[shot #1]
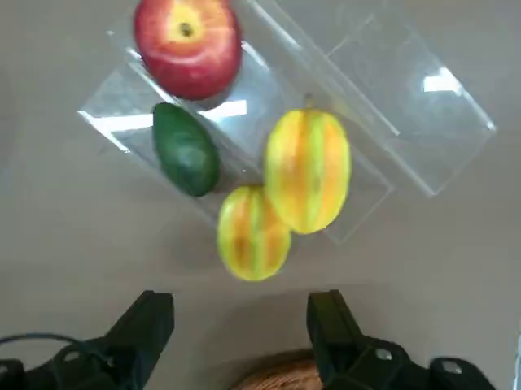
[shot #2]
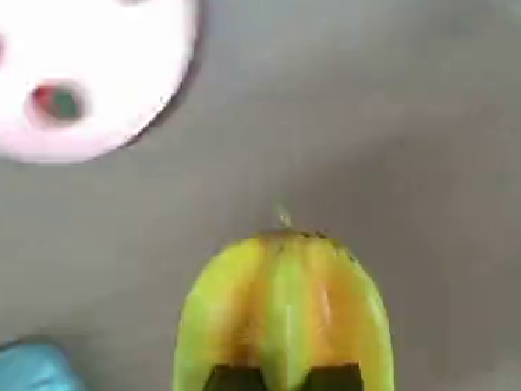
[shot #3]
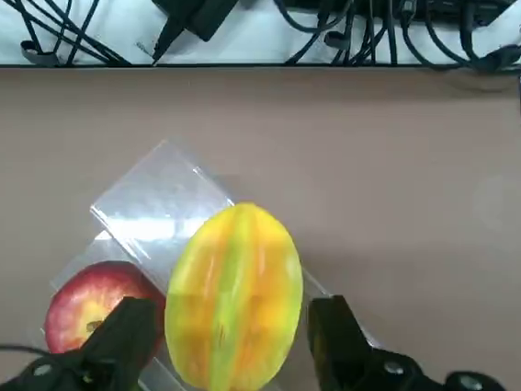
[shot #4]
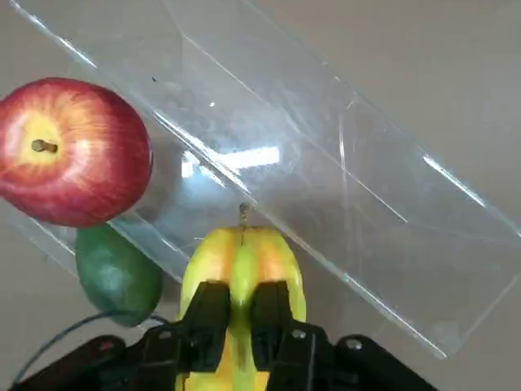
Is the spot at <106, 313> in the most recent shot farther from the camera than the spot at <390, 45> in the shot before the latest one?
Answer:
no
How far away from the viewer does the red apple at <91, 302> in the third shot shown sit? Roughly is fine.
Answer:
22 centimetres
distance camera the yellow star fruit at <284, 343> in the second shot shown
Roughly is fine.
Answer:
14 centimetres
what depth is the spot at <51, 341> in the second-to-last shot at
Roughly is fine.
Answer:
22 centimetres
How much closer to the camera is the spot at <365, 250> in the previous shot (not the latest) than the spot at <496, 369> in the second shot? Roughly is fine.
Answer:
7 centimetres
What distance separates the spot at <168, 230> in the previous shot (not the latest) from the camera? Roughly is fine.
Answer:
24 centimetres
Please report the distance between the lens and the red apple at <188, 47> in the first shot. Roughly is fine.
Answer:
21 centimetres
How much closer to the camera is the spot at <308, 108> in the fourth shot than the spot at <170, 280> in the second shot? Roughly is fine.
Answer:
14 centimetres
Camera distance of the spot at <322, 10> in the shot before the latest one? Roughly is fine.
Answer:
39 centimetres
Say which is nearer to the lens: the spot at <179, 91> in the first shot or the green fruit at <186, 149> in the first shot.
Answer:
the spot at <179, 91> in the first shot
